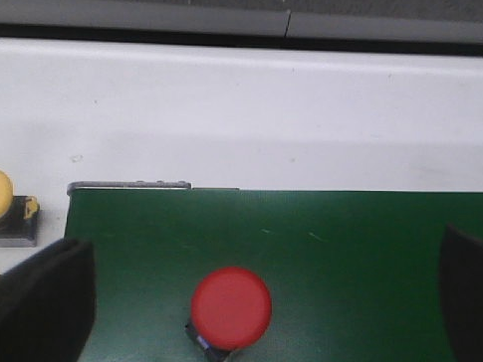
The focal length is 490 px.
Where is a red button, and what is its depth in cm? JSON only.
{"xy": [232, 311], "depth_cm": 22.2}
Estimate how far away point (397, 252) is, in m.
0.331
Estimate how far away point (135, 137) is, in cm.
41.6
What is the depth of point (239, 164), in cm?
41.6
